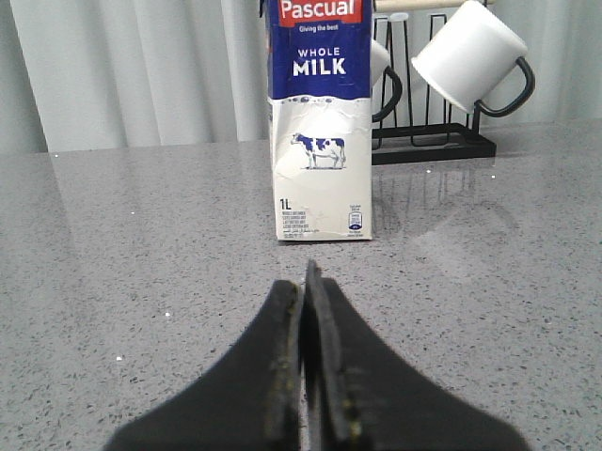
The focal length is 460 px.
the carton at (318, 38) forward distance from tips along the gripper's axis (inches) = 9.0
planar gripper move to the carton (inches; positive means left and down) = (-0.6, -2.7)
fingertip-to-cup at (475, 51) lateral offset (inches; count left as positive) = -7.3
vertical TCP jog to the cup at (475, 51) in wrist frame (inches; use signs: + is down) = -2.1
